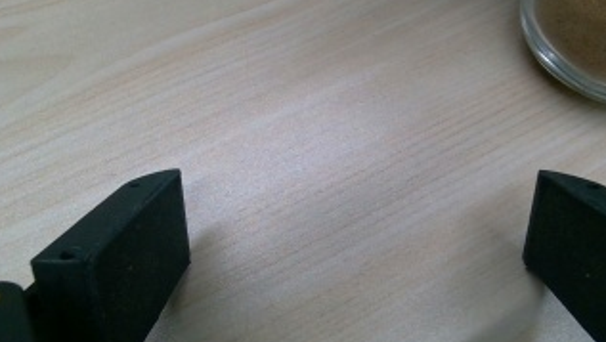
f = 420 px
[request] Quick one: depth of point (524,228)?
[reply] 0.122 metres
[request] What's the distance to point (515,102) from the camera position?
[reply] 0.144 metres
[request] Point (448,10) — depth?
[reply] 0.167 metres
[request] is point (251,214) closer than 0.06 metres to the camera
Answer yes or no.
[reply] No
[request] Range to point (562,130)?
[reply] 0.138 metres
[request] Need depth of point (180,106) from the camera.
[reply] 0.146 metres
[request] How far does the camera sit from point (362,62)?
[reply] 0.154 metres
